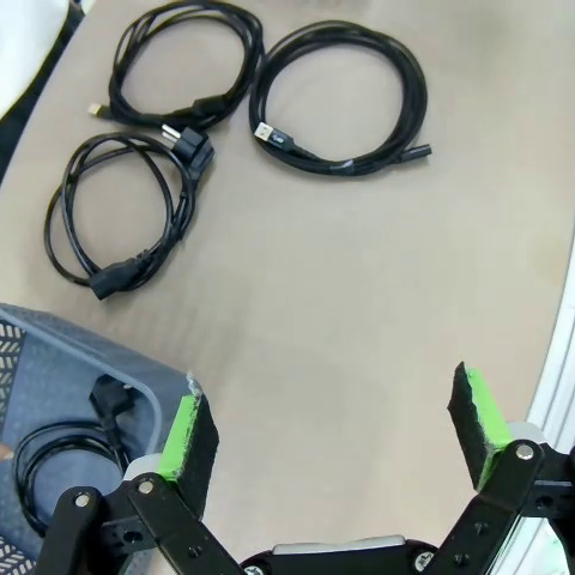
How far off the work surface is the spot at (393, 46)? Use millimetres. 16 millimetres.
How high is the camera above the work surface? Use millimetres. 370 millimetres.
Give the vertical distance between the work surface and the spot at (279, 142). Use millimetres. 19 millimetres.
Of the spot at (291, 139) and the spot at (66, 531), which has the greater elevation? The spot at (66, 531).
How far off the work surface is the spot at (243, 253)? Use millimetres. 0 millimetres.
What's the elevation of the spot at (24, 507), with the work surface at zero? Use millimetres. 20 millimetres.
